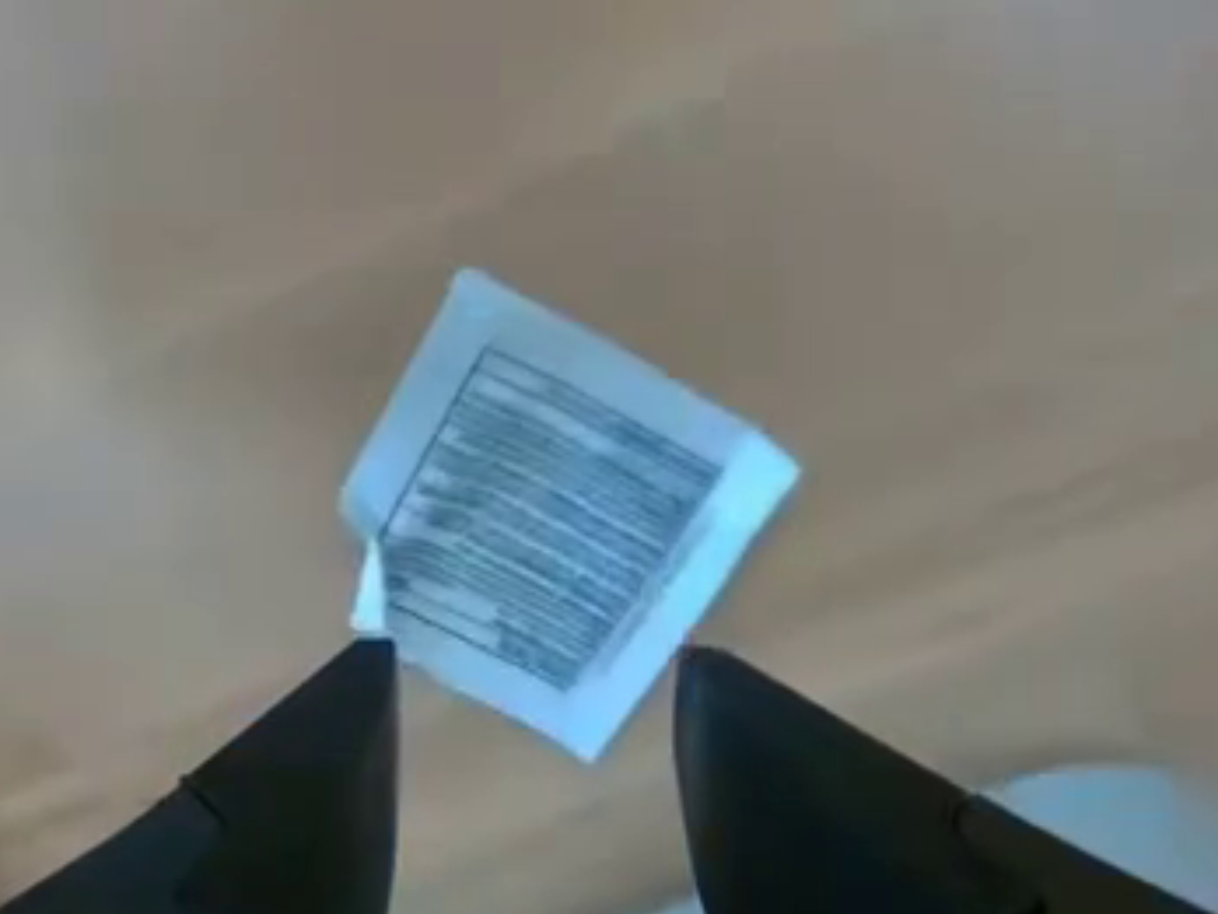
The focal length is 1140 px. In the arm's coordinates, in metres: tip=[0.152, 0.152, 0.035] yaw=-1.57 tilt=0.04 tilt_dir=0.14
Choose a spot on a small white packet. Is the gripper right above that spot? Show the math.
Small white packet: pixel (565, 492)
Spot straight below the gripper: (532, 568)
Offset right in the image ≈ 0.004 m
Offset up in the image ≈ 0.010 m
Image right, in the arm's axes = (cos(yaw), sin(yaw)) = (cos(-1.57), sin(-1.57)) = (0.001, -1.000)
Image up, in the arm's axes = (-sin(yaw), cos(yaw)) = (1.000, 0.001)
Move = offset right * image right + offset up * image up = 0.004 * (0.001, -1.000) + 0.010 * (1.000, 0.001) = (0.010, -0.004) m
Target = tip + move = (0.152, 0.152) + (0.010, -0.004) = (0.162, 0.148) m
Length of the move = sqrt(0.010^2 + (-0.004)^2) = 0.011 m
Lined up (within 0.02 m)? 0.011 < 0.02, so yes
